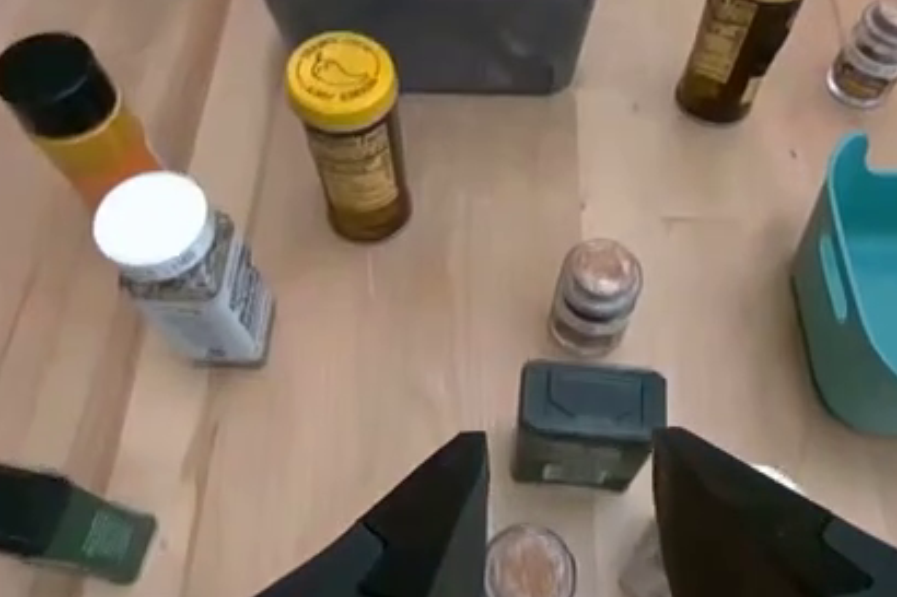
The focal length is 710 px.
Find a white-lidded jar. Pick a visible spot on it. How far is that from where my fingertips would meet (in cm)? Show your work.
Where the fingertips would meet: pixel (566, 459), depth ≈ 10.9 cm
White-lidded jar: pixel (176, 246), depth ≈ 27.5 cm
Forward = object depth - fingertip depth = 27.5 - 10.9 = 16.6 cm
Right of the fingertips ≈ -13.6 cm
Down from the fingertips ≈ -5.5 cm
Straight-line distance = sqrt(forward^2 + right^2 + down^2) = sqrt(16.6^2 + (-13.6)^2 + (-5.5)^2) = 22.2 cm
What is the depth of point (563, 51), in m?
0.419
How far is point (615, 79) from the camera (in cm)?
45.7
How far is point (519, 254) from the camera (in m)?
0.398
